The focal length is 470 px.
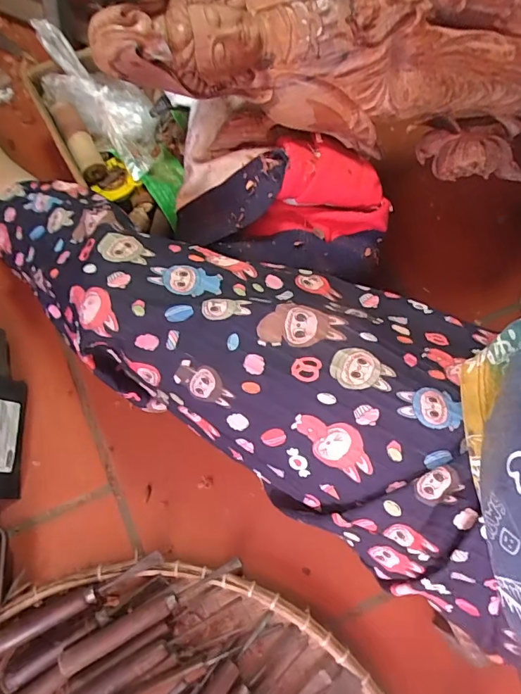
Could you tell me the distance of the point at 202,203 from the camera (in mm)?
468

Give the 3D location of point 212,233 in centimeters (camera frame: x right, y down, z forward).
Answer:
(-4.8, -11.5, 47.3)

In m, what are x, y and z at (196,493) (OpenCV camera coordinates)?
(-0.070, 0.160, 0.513)

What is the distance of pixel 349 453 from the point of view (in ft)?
1.122

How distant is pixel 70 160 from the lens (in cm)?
51.1

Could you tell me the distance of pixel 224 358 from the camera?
353 millimetres

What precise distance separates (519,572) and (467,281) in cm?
40.5

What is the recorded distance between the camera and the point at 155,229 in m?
0.536

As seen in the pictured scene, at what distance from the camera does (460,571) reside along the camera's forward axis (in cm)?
31.7

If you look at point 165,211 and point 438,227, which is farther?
point 438,227

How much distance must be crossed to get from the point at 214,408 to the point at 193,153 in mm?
238

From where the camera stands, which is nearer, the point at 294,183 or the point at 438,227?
the point at 294,183

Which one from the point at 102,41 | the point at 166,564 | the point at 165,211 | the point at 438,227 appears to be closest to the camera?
the point at 102,41

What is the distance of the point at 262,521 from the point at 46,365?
30.3 centimetres

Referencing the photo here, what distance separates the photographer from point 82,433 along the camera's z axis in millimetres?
526

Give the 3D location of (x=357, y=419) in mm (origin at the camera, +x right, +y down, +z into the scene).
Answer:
(70, 53, 340)

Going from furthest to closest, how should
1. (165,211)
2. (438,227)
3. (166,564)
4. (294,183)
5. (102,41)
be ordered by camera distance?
(438,227)
(165,211)
(166,564)
(294,183)
(102,41)

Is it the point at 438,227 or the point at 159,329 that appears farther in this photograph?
the point at 438,227

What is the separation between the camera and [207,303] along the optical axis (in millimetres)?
350

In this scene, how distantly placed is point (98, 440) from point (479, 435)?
396 mm

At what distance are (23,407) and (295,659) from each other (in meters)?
0.388

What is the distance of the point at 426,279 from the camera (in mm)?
602

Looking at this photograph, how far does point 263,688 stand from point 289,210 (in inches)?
18.25
